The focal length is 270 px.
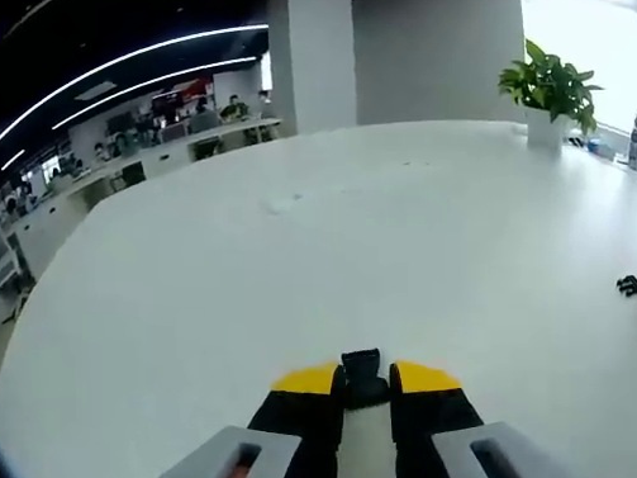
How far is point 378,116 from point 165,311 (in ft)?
11.410

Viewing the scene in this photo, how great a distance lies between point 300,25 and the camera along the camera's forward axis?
2.101 metres

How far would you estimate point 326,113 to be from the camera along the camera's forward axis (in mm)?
2634

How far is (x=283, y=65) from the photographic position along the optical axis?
2.403 metres

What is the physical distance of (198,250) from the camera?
0.254m

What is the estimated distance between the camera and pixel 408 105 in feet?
8.701

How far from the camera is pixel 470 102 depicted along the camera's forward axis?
1.986 metres

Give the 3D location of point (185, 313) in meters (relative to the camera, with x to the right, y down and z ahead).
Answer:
(-0.099, 0.054, 0.175)

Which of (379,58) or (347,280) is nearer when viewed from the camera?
(347,280)

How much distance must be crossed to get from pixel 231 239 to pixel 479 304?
8.96 inches

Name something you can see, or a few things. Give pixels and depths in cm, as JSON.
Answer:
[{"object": "white table", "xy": [359, 226], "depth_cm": 24.9}, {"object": "white pillar", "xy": [315, 42], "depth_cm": 224.8}, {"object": "potted plant", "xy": [550, 80], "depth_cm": 46.0}]

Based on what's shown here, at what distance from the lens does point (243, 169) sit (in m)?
0.518

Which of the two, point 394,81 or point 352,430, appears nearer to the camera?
point 352,430

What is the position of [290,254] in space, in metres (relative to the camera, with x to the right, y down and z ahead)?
(-0.023, 0.013, 0.224)

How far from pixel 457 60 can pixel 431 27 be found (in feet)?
1.679

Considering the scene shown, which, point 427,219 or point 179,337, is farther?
point 427,219

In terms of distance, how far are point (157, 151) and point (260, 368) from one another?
86.47 inches

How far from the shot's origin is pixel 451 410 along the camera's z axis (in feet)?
0.197
